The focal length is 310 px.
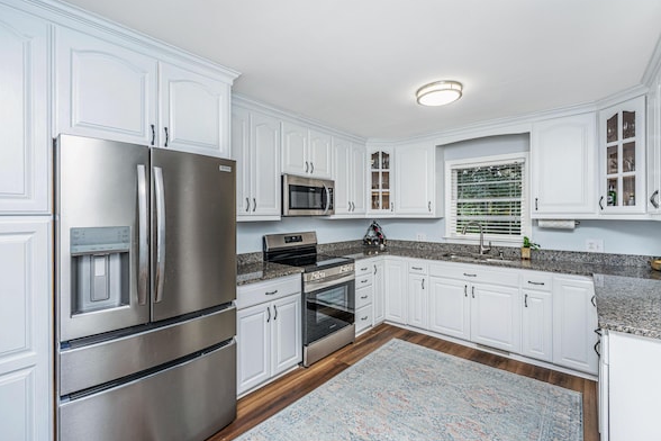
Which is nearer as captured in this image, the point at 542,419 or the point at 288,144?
the point at 542,419

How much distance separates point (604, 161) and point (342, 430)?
10.1 ft

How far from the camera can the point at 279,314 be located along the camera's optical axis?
8.62 feet

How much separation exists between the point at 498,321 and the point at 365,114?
96.1 inches

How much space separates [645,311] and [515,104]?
78.0 inches

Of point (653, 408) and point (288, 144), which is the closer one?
point (653, 408)

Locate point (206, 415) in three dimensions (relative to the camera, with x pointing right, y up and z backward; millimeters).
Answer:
(-755, -1187, -1947)

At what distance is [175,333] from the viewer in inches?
70.4

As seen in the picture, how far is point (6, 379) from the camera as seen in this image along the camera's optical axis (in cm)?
140

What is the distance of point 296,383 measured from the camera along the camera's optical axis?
103 inches

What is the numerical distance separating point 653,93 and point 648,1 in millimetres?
938

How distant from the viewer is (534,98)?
2.65 m

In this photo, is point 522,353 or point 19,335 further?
point 522,353

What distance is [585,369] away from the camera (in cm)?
260

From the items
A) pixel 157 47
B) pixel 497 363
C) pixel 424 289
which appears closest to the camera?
pixel 157 47

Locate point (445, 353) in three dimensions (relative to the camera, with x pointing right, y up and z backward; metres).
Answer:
(1.15, -1.32, -3.11)

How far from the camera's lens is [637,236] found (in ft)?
9.13

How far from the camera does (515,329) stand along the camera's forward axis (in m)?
2.97

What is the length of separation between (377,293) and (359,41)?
9.18 feet

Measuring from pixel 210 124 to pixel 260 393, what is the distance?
2056 millimetres

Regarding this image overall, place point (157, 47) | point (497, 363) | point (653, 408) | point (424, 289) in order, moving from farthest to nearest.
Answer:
point (424, 289) > point (497, 363) > point (157, 47) > point (653, 408)

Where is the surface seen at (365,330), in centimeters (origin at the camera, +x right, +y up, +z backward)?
(41, -127, -365)

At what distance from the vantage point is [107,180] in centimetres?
154
